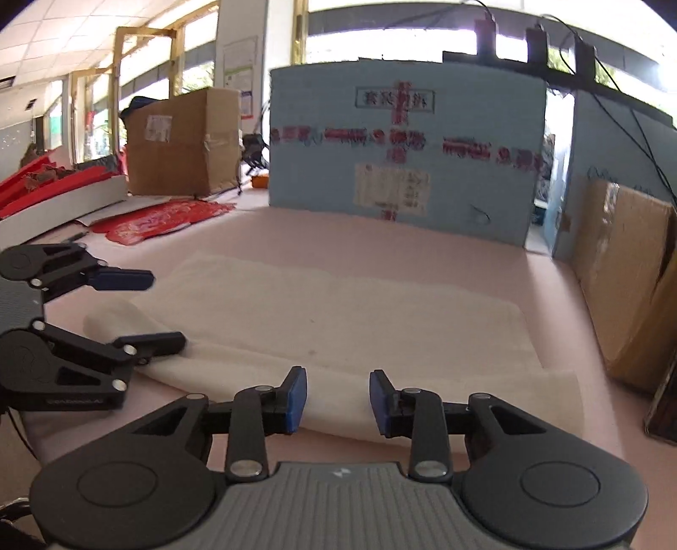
For pixel <406, 74> versus pixel <210, 497>, the deeper object is pixel <406, 74>.
Of pixel <427, 233> and pixel <541, 209>, the one farther from the camera is pixel <541, 209>.
The distance from the camera to pixel <181, 139> is 25.9 inches.
The distance between the lens and pixel <505, 78> is 13.0 inches.
The actual distance between pixel <541, 209> and pixel <505, 78> is close to 12.3 inches.
Pixel <444, 189> is at a depth of 17.8 inches.
